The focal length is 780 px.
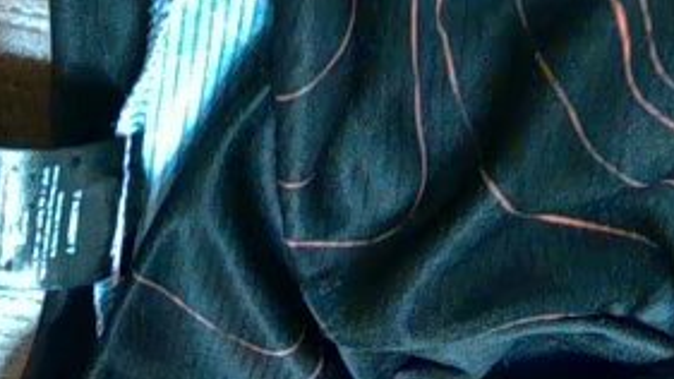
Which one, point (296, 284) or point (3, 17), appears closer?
point (3, 17)

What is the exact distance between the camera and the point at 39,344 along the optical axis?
0.485ft

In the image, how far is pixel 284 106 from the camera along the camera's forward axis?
0.417 ft

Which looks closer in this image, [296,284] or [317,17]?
[317,17]

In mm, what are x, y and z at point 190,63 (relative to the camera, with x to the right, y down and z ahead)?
(-24, -20, 124)

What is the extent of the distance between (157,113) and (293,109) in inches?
0.89

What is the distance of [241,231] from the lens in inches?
5.41

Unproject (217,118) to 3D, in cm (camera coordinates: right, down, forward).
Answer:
(-2.0, -1.2, 12.9)

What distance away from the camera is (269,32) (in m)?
0.125

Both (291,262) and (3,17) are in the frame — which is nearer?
(3,17)

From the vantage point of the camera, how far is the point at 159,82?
12.4cm

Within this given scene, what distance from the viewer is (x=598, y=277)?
147 millimetres

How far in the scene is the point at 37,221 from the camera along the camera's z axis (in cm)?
12.3

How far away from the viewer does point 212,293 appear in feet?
0.465

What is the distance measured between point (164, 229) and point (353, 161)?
0.034m

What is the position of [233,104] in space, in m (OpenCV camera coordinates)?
(-0.017, -0.014, 0.129)

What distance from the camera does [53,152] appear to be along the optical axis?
120mm

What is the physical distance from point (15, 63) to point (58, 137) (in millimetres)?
14

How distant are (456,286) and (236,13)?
6.1 cm
